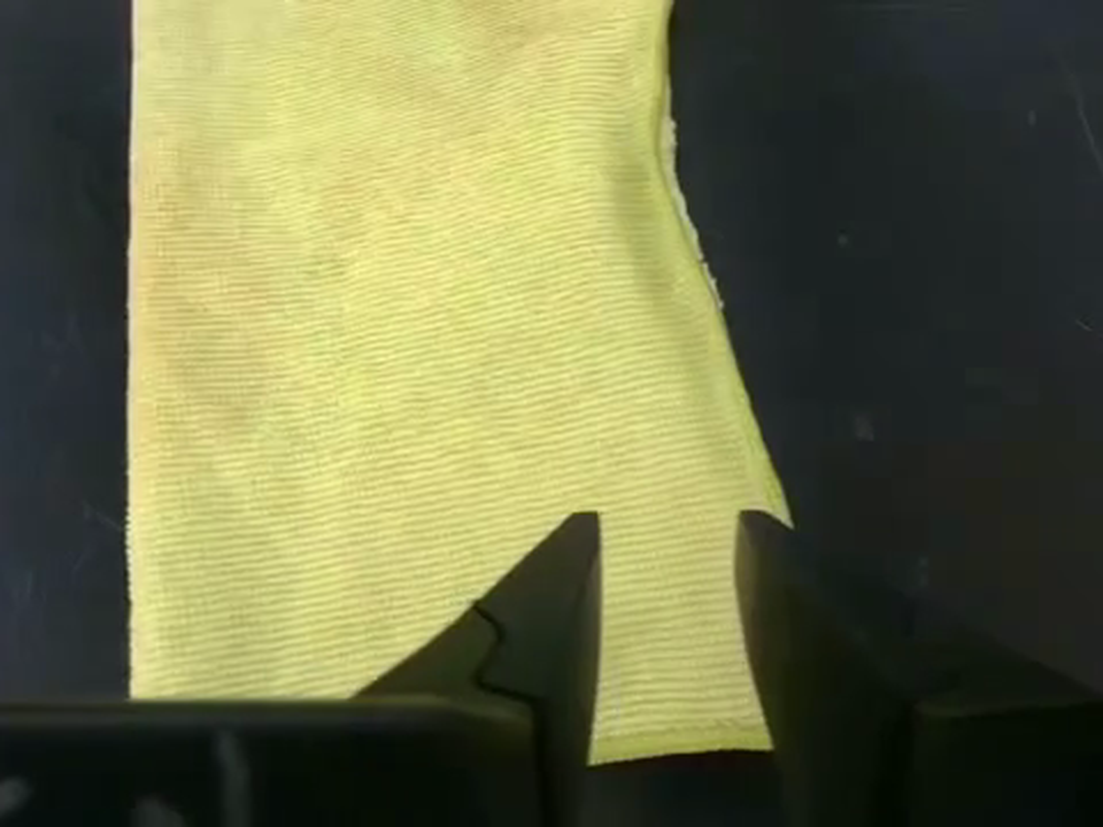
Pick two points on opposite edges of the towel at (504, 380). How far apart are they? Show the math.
True span ≈ 15.2 cm
Edge pixels: (129, 380), (738, 380)
Span in pixels = 738 − 129 = 609 px
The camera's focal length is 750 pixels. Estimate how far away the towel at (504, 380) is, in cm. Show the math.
Depth = focal length × true span / span in pixels = 750 × 15.2 / 609 = 18.7 cm
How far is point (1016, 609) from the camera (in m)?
0.15
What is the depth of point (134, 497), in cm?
17.8
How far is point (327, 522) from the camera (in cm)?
17.0
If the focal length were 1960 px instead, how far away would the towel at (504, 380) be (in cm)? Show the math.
Depth = focal length × true span / span in pixels = 1960 × 15.2 / 609 = 48.9 cm
